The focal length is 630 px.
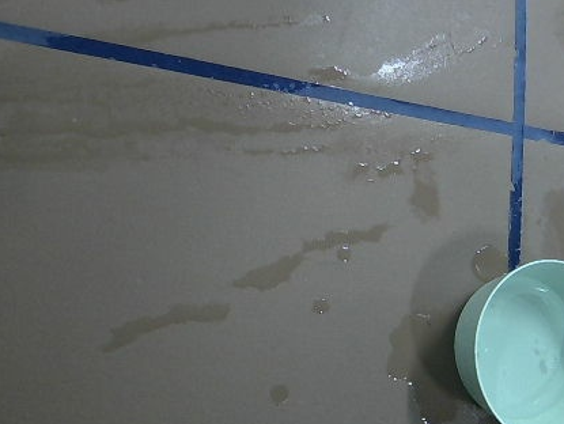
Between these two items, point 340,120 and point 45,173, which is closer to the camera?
point 45,173

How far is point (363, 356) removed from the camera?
0.410 metres

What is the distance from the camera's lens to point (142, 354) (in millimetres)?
372

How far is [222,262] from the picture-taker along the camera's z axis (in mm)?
391

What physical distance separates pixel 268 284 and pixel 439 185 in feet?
0.466

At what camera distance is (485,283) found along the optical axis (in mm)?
441

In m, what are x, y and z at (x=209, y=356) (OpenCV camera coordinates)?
(-0.043, 0.087, 0.383)

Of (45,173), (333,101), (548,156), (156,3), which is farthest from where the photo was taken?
(548,156)

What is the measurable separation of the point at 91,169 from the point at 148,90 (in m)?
0.059

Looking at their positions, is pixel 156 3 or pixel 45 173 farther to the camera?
pixel 156 3

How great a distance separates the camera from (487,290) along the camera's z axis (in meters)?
0.405

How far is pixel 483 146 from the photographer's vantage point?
0.453m

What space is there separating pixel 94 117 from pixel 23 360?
0.143 metres

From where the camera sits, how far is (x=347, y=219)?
1.369 ft

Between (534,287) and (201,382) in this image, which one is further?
(534,287)

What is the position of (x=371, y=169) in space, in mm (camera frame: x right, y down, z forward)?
(61, -29, 426)

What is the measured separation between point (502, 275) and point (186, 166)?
235mm

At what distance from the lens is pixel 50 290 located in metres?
0.363

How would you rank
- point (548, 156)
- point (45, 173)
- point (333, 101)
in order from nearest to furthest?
point (45, 173) → point (333, 101) → point (548, 156)

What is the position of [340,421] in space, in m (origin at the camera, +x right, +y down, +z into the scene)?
(0.037, 0.134, 0.401)

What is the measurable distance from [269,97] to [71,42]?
0.122m

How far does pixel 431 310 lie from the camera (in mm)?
427

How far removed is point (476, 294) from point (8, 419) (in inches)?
11.61
